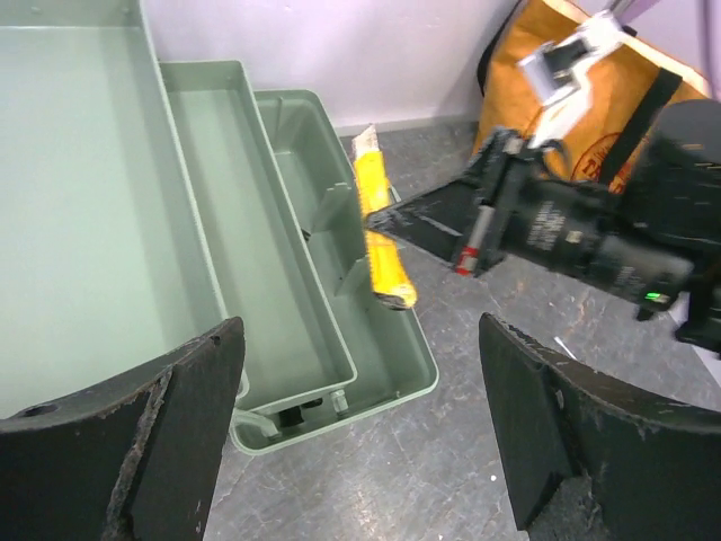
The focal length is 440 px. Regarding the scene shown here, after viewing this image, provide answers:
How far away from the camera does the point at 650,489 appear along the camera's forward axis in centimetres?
6.1

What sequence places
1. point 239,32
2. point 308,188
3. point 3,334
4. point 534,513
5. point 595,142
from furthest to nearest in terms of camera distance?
point 595,142
point 308,188
point 239,32
point 3,334
point 534,513

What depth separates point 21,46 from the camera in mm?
372

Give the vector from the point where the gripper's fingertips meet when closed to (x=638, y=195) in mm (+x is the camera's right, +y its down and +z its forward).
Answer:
(147, -60, 85)

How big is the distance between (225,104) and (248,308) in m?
0.25

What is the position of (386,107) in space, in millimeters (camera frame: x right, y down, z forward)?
(34, -286, 769)

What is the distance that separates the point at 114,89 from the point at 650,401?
0.44 metres

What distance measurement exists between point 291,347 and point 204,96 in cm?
31.0

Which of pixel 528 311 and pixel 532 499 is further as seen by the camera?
pixel 528 311

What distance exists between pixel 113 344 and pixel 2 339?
65mm

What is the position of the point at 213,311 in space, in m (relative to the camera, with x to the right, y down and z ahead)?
(-0.100, 0.026, 0.288)

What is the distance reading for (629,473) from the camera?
0.07 meters

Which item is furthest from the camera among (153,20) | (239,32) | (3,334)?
(239,32)

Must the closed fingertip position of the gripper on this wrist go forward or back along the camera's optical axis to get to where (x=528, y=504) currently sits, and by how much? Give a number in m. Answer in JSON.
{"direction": "back", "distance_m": 0.044}

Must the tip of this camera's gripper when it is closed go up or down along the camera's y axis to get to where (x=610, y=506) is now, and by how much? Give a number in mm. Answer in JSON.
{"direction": "down", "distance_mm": 19}

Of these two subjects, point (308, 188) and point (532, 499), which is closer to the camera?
point (532, 499)

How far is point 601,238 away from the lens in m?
0.27

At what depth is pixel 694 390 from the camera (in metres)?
0.70

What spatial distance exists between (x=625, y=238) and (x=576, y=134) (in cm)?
50.7

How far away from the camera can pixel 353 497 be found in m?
0.49

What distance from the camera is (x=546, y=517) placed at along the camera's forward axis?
0.311ft

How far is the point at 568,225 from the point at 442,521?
15.36 inches

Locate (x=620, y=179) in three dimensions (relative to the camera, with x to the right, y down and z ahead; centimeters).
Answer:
(41.4, -15.0, 71.6)

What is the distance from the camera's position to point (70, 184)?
329 millimetres

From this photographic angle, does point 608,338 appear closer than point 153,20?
No

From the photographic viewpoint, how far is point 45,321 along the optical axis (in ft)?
0.94

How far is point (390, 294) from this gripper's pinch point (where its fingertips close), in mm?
203
